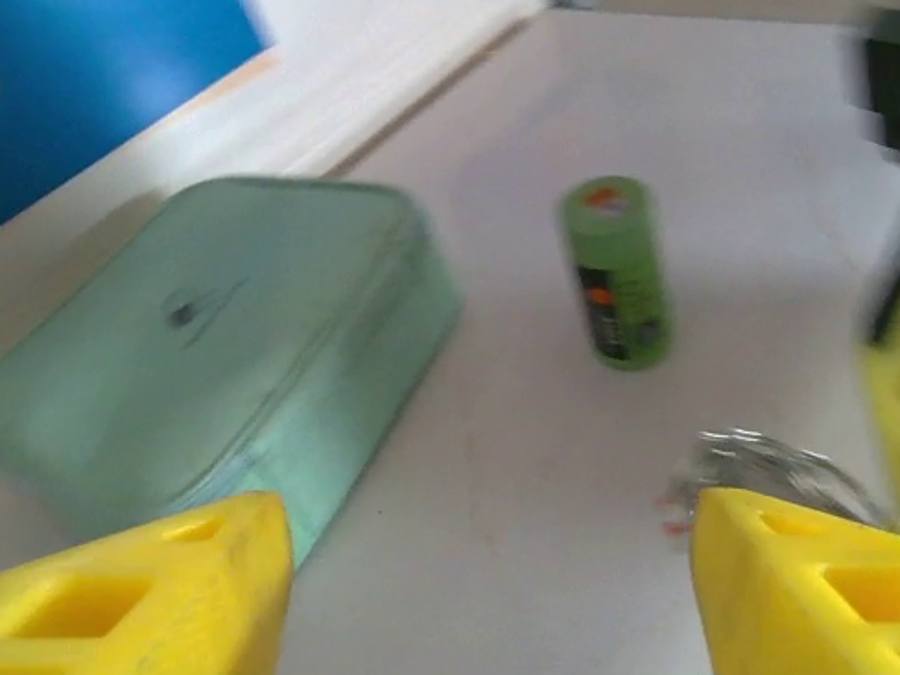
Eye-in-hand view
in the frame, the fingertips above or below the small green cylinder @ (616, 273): Below.
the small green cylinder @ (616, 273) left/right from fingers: 6.8 centimeters to the right.
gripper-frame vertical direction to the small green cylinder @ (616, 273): Down.
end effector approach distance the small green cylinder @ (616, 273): 26.8 centimeters.
